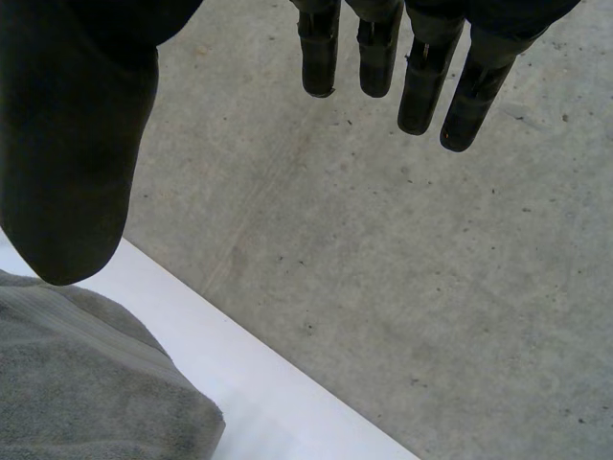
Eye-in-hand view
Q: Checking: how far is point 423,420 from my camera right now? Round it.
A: 0.64 metres
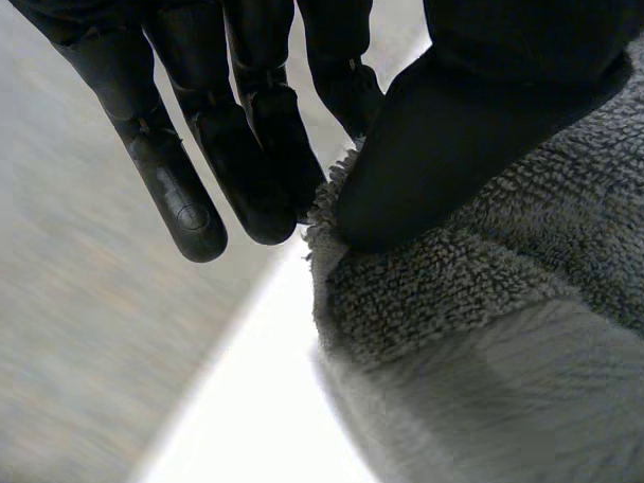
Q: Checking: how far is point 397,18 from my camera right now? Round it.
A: 0.66 metres
